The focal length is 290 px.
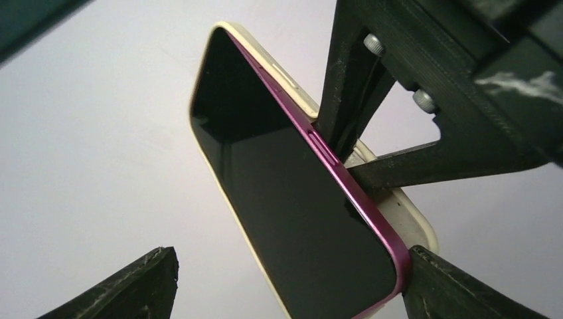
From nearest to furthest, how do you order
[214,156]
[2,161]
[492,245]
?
[214,156]
[492,245]
[2,161]

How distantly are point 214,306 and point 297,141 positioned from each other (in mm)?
433

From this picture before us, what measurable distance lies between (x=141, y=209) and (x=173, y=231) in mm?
64

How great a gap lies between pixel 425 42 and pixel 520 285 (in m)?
0.54

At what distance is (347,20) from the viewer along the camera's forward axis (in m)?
0.08

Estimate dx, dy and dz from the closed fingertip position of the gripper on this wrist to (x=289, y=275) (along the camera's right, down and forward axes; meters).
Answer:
(0.002, 0.020, 0.039)

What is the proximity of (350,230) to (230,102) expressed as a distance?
86mm

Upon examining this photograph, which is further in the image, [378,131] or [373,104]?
[378,131]

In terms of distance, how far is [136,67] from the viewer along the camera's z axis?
1.588 ft

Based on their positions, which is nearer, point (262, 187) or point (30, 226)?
point (262, 187)

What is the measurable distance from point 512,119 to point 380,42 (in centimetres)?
3.9

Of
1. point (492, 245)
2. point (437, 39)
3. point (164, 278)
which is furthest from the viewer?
point (492, 245)

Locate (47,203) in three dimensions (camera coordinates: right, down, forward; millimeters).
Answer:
(-388, 74, 469)

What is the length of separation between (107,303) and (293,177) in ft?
0.24

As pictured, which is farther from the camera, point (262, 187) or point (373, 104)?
point (262, 187)

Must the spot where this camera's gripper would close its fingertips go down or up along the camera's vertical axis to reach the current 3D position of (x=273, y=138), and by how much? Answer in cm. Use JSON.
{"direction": "up", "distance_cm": 4.3}

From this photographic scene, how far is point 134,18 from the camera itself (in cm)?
49.0

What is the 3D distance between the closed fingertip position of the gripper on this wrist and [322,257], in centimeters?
2.3

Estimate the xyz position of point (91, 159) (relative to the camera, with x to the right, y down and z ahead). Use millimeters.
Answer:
(-318, 1, 473)

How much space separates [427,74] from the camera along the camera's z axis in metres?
0.07

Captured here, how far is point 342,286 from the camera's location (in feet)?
0.35

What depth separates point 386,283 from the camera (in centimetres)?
9.1

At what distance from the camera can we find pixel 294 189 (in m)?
0.12

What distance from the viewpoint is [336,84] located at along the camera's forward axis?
0.09m

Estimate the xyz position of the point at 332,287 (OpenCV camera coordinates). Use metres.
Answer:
(0.019, 0.050, 0.112)

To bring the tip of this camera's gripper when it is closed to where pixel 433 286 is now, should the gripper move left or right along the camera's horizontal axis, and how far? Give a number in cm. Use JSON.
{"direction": "right", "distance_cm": 3.7}

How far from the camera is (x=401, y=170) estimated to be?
83 mm
